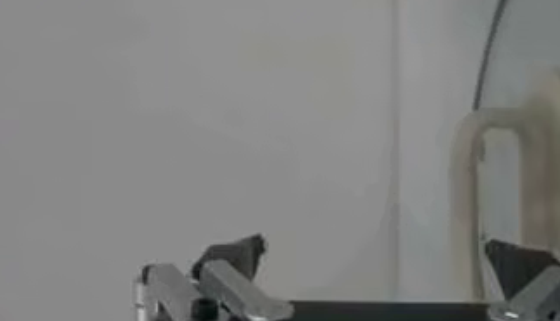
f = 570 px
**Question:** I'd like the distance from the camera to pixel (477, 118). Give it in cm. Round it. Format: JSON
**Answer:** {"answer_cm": 35}

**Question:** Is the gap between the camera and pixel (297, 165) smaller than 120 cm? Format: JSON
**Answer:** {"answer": true}

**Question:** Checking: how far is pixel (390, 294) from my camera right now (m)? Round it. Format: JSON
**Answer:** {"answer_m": 0.60}

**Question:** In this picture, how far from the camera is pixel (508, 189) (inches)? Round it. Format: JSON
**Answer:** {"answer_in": 13}

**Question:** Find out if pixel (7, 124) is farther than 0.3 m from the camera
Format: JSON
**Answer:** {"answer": true}

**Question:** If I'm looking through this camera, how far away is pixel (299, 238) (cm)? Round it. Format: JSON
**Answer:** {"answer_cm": 59}

